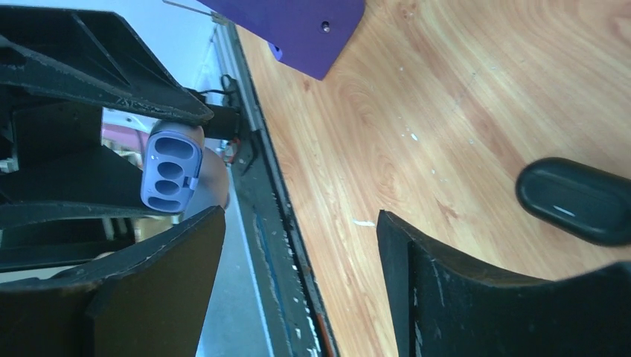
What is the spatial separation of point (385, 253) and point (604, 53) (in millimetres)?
188

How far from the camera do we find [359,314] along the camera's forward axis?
0.341 m

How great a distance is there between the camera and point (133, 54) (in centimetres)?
17.1

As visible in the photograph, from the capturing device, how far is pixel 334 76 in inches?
15.47

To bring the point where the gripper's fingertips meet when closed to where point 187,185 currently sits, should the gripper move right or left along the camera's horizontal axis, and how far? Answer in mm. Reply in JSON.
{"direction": "left", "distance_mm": 59}

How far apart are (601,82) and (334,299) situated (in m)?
0.310

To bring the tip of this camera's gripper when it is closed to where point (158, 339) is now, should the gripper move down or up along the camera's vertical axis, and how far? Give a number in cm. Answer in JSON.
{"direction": "down", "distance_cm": 2.6}

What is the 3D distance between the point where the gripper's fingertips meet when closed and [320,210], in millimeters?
258

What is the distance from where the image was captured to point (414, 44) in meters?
0.299

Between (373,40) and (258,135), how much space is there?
0.889ft

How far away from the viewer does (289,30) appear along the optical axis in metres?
0.348

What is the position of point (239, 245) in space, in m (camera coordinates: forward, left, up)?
(0.592, 0.135, -0.128)

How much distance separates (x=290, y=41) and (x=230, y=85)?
33.8 centimetres

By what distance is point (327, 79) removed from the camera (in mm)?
404

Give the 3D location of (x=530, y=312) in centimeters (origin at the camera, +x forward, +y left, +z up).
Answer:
(4.9, -3.4, -2.1)

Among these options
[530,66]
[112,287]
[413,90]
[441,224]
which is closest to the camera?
[112,287]

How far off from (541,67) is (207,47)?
76.3 centimetres

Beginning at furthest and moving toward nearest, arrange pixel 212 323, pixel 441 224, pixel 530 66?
pixel 212 323 > pixel 441 224 > pixel 530 66

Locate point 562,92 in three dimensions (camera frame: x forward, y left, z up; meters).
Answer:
(0.204, -0.162, 0.054)

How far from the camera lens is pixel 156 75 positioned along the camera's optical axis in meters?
0.170

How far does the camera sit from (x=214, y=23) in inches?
29.63

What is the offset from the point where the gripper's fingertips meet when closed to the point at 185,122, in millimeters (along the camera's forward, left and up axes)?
(13, 58, 46)

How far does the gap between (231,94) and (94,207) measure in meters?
0.503

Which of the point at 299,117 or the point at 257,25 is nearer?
the point at 257,25

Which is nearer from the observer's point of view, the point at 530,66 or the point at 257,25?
the point at 530,66

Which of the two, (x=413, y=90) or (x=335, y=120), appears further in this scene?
(x=335, y=120)

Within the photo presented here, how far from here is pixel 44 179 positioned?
0.591 feet
